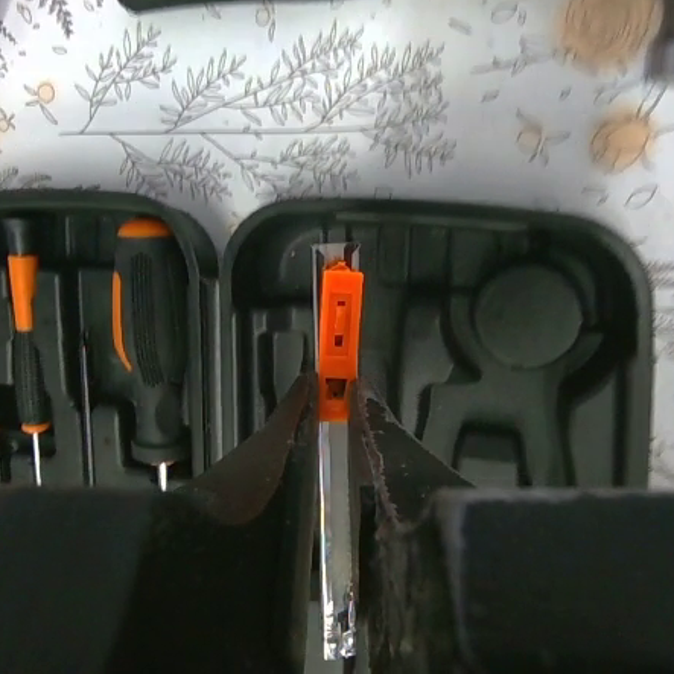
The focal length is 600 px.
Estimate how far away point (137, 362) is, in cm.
22.7
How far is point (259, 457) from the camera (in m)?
0.092
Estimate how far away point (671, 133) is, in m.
0.196
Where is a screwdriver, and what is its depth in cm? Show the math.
Location: (151, 271)
Endpoints: (146, 219), (153, 464)
Apparent size = sqrt((153 - 146)^2 + (464 - 219)^2) = 245 px
Actual size: about 9.7 cm
Distance from the camera = focal length * actual size / apparent size = 600 * 9.7 / 245 = 23.8 cm
